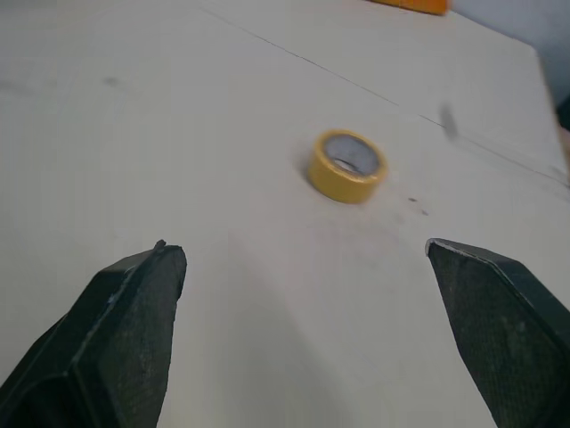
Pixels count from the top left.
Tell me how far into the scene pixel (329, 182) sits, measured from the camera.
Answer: 20.4 cm.
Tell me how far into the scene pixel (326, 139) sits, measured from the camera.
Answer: 21.2 cm.
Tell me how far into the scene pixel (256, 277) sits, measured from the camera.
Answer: 15.9 cm.
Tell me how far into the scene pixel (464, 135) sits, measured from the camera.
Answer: 31.2 cm.
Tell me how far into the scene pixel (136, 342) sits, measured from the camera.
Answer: 6.6 cm.
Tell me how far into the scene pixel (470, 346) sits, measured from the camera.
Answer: 7.9 cm.
